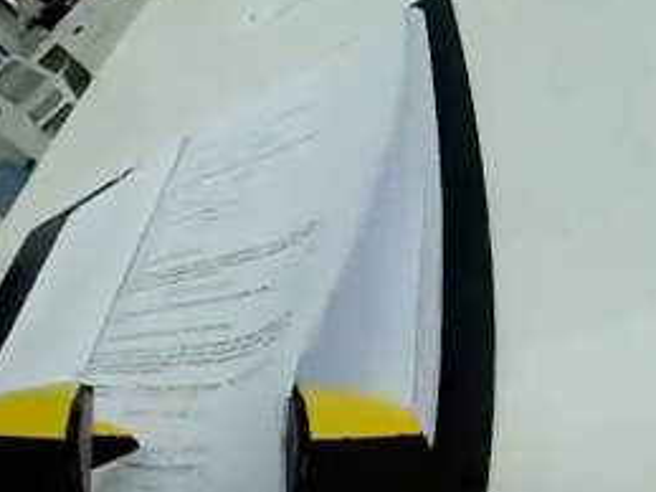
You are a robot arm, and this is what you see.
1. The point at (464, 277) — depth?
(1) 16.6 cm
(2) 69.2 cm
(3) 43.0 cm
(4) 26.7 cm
1
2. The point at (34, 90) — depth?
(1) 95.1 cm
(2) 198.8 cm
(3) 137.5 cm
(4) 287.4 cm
4
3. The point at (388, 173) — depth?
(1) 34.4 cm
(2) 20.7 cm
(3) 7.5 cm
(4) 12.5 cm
2
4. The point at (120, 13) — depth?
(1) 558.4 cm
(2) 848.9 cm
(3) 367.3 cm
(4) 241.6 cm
4
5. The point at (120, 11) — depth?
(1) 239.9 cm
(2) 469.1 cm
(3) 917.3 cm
1
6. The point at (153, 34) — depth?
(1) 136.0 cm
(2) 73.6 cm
2
